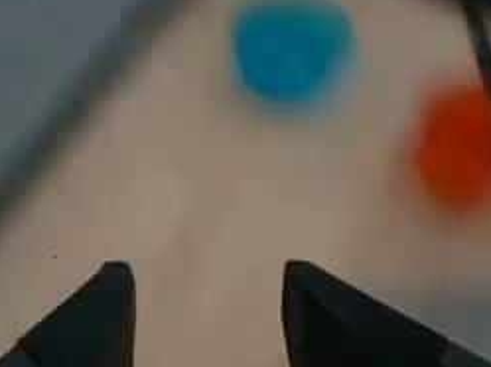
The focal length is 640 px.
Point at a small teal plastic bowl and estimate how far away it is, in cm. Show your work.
Position in the image: (294, 30)
Edge pixels: (233, 47), (351, 47)
Size in the image = 351 - 233 = 118 px
Actual size ≈ 11.5 cm
Depth = focal length · actual size / size in the image = 640 · 11.5 / 118 = 62.4 cm
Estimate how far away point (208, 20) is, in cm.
66.3
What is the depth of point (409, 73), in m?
0.636
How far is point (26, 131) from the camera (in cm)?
145.9
